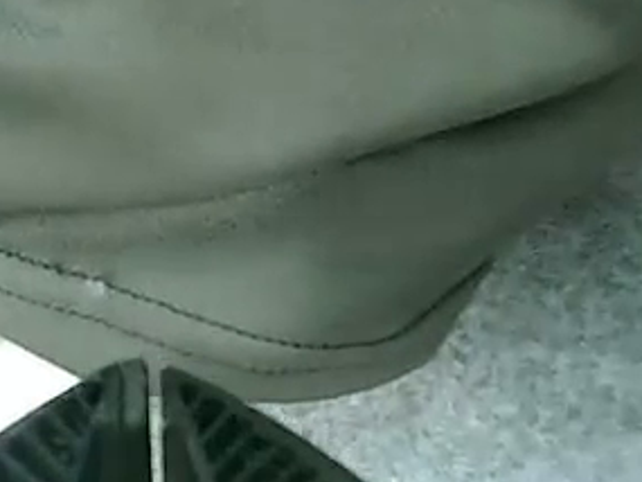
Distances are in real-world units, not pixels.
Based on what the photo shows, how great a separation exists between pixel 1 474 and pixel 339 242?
2.61 inches

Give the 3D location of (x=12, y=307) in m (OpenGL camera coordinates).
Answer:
(-0.052, -0.011, -0.169)

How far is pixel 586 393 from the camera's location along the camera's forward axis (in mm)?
180

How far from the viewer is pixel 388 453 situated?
185 mm

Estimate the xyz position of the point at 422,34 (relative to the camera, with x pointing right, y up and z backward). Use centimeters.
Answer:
(1.3, 2.8, -13.8)

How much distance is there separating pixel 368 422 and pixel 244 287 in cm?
4.1

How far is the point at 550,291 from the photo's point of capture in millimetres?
179

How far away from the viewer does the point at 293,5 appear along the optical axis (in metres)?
0.138

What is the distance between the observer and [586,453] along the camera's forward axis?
0.181 m

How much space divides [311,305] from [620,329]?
0.055 m

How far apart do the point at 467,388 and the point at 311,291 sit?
0.132 feet

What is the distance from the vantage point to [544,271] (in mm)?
179

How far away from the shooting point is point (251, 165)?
0.148m

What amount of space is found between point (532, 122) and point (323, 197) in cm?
3.1

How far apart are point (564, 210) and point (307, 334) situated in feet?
0.165

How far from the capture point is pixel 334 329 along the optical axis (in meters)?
0.160

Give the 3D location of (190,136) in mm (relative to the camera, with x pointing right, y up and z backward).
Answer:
(-19, 15, -147)

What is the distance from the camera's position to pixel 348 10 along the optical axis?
0.138 metres
